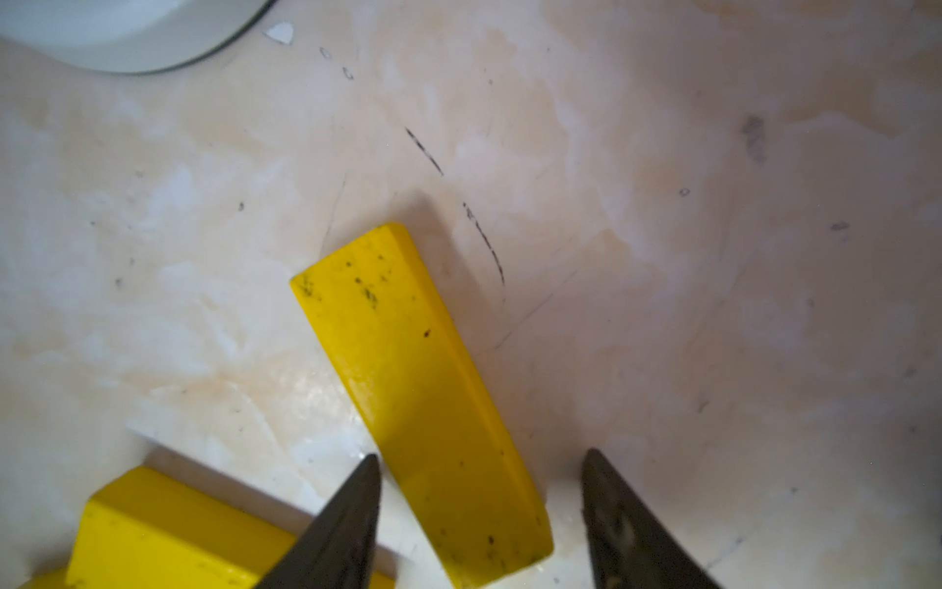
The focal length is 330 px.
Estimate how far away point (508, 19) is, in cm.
9.0
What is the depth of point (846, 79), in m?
0.088
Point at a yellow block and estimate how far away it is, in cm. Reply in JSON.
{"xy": [368, 295], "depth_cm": 8.5}
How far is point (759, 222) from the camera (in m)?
0.092
